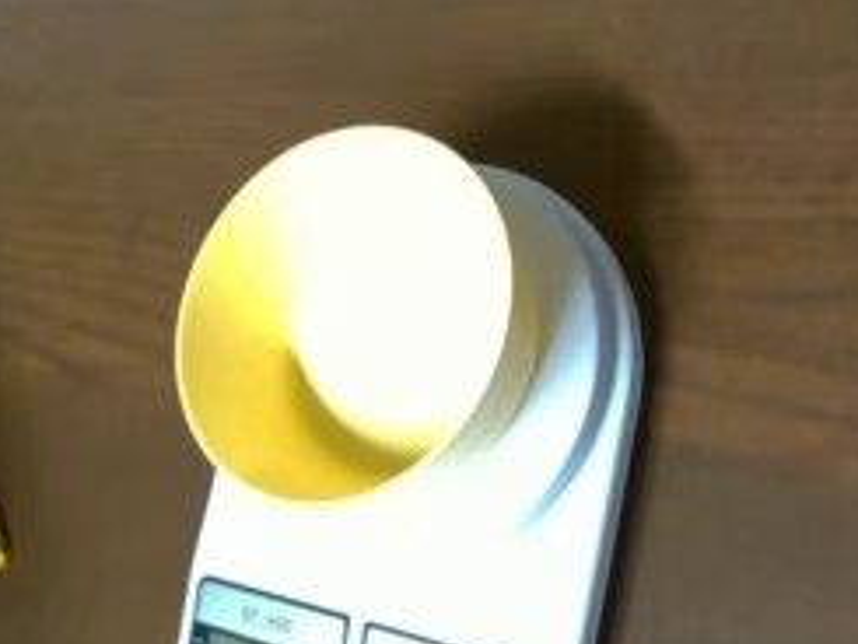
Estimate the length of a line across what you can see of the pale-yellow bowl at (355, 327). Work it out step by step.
Actual size ≈ 11.1 cm
Opposite edges: (301, 143), (386, 483)
Apparent size = √((386 - 301)² + (483 - 143)²) = 350 px
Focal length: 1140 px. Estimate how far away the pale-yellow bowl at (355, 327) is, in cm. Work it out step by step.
Distance = focal length × actual size / apparent size = 1140 × 11.1 / 350 = 36.2 cm
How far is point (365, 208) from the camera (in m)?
0.374
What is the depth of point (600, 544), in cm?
34.0
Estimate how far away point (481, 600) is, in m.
0.354
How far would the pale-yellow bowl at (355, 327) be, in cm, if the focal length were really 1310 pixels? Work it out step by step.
Distance = focal length × actual size / apparent size = 1310 × 11.1 / 350 = 41.5 cm
